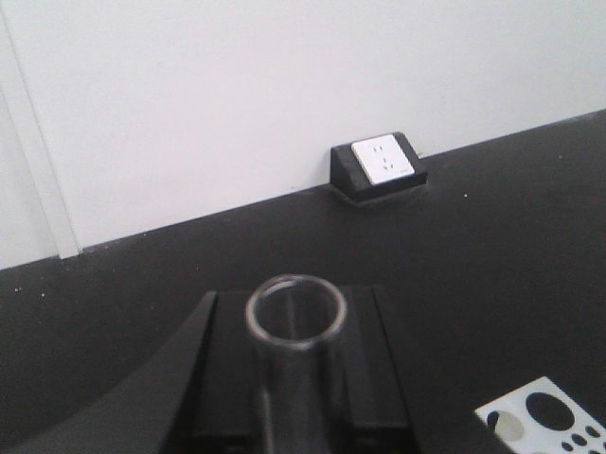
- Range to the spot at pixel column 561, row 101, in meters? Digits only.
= 1.025
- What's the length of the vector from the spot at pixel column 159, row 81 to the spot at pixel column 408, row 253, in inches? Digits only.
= 16.1
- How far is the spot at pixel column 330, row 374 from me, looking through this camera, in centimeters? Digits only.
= 8.3
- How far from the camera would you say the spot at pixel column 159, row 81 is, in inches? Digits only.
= 24.6
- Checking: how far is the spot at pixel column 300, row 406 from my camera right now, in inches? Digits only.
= 3.2
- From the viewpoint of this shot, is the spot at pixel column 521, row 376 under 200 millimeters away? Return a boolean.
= false
